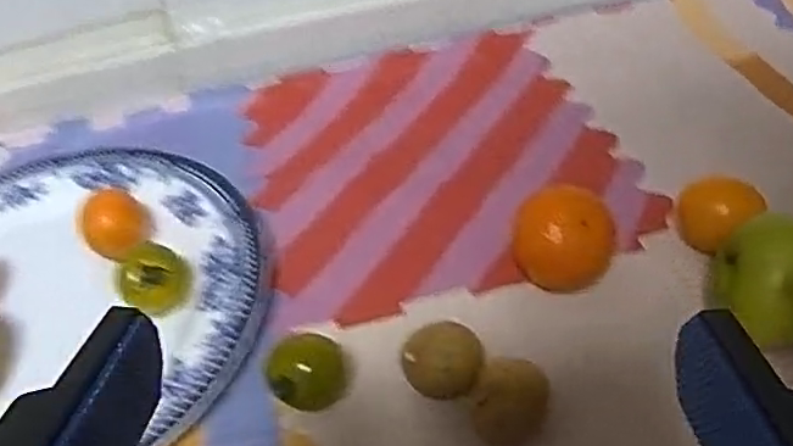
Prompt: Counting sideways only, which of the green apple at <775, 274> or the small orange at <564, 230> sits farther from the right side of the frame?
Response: The small orange

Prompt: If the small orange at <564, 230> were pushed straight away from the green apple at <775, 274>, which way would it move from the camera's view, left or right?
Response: Left

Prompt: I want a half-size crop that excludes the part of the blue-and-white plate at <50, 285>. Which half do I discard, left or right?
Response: Left

